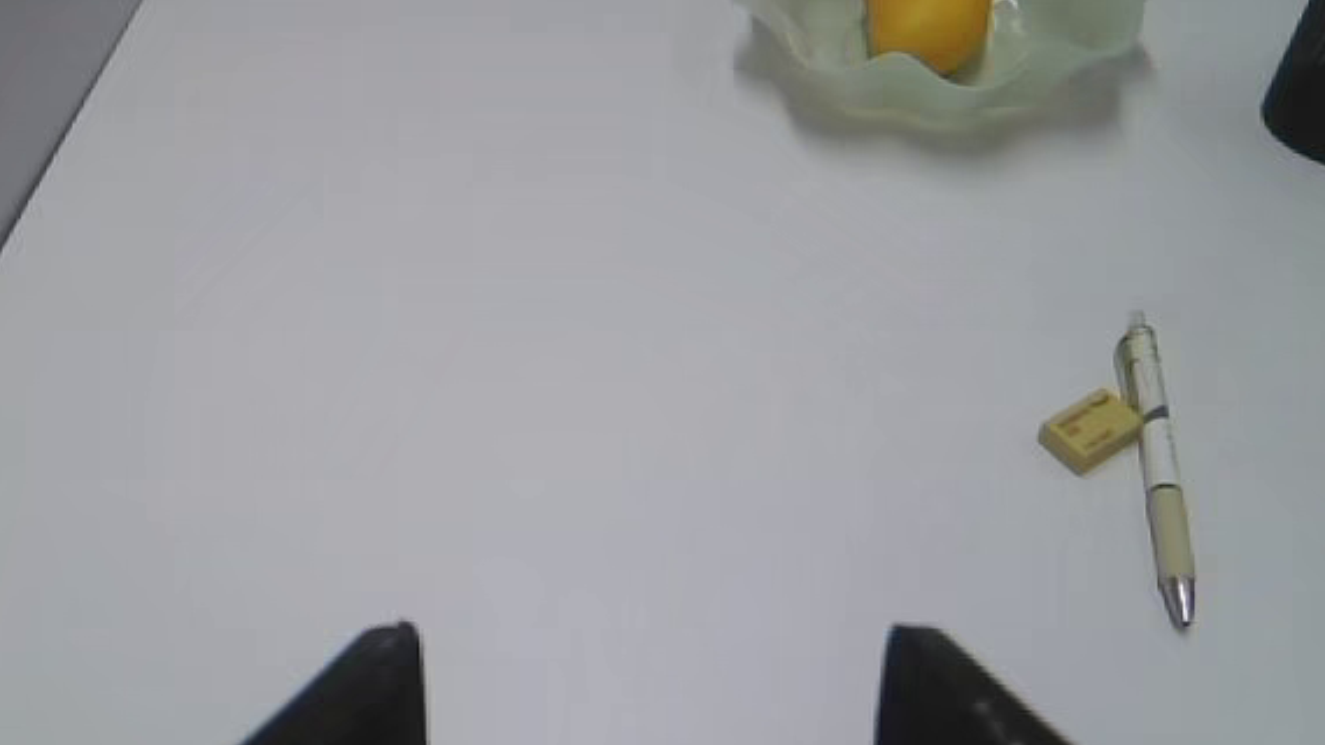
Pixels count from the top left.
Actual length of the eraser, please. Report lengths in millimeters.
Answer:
~35 mm
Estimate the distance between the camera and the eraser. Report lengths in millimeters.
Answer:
~430 mm
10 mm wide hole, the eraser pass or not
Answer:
no
